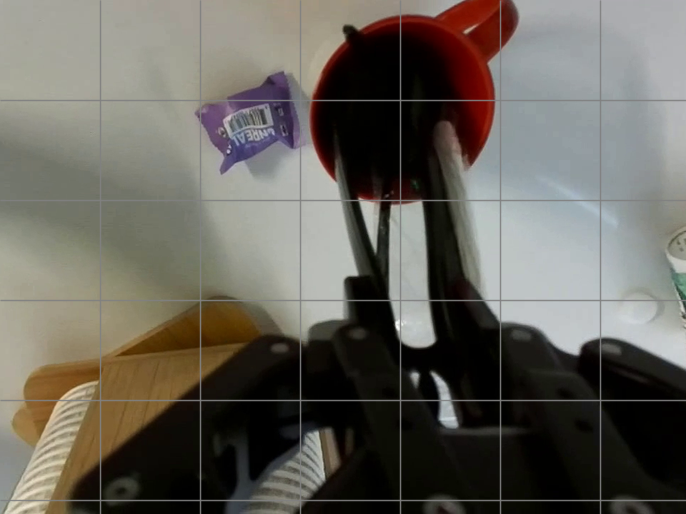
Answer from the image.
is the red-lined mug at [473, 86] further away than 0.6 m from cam No
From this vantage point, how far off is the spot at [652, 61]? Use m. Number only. 0.367
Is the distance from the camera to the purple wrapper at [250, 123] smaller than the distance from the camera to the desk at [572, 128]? Yes
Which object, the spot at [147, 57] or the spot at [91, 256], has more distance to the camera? spot at [91, 256]
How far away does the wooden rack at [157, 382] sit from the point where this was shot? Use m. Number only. 0.354
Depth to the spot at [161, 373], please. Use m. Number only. 0.364
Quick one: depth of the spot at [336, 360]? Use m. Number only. 0.118
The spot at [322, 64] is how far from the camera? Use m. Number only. 0.331
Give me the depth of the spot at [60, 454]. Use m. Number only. 0.315
